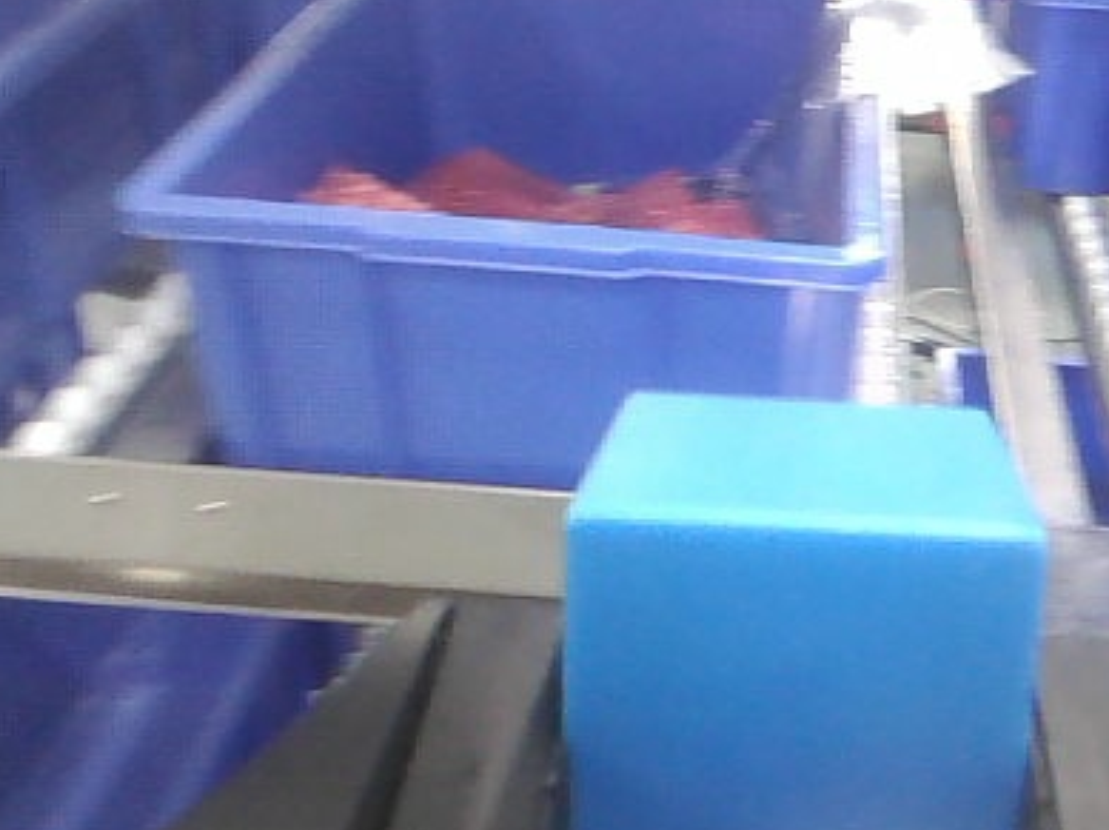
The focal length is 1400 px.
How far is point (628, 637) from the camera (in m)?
0.10
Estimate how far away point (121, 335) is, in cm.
86.4
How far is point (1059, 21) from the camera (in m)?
1.05
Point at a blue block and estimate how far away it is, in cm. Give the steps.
Pixel: (802, 660)
Endpoints: (566, 665), (1033, 681)
Size in the image = sqrt((1033 - 566)^2 + (681 - 665)^2) = 467 px
True size ≈ 3.4 cm
Depth = focal length * true size / size in the image = 1400 * 3.4 / 467 = 10.2 cm
